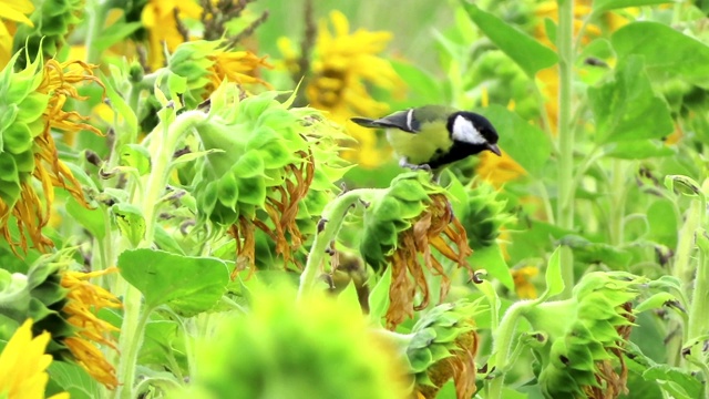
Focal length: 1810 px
Out of the point at 217,142 and the yellow flower in background @ 351,82, which one is the farther away?

the yellow flower in background @ 351,82

How far does the great tit bird lie from the point of view of this shot? [m] A rough figure will do.

1.9 m

I need the actual distance from the great tit bird @ 434,135 to the yellow flower in background @ 351,82, not the on-screen one. [m] A rough figure will do.

0.2 m

How distant is the point at 265,247 from the point at 299,185? [m] A rough figure will do.

0.1 m

Range to the point at 265,247? [m] A rough figure will do.

1.2 m

How far is the point at 430,198 from where the picture was taken? [m] A rough figure will do.

1.2 m

